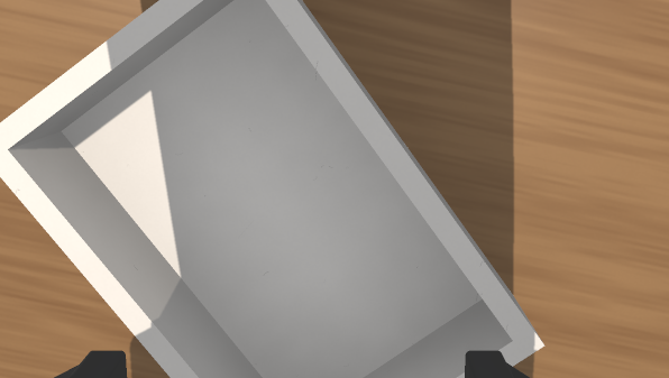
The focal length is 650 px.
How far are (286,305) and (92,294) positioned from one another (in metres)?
0.060

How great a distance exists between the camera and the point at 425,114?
7.41 inches

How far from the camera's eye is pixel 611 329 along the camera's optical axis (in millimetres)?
203

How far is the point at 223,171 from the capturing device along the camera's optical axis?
7.50 inches

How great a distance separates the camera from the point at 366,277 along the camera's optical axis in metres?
0.197

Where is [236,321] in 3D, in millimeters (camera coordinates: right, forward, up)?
(-30, 202, -40)

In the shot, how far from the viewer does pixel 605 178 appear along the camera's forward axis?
0.192 metres

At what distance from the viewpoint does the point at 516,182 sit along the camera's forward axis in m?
0.193

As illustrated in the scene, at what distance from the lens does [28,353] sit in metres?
0.209

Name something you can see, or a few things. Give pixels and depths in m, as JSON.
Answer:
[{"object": "tray", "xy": [257, 213], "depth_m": 0.193}]

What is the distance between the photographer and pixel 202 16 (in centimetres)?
16.9

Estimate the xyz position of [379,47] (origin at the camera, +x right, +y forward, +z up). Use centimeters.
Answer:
(1.3, 18.4, 4.1)
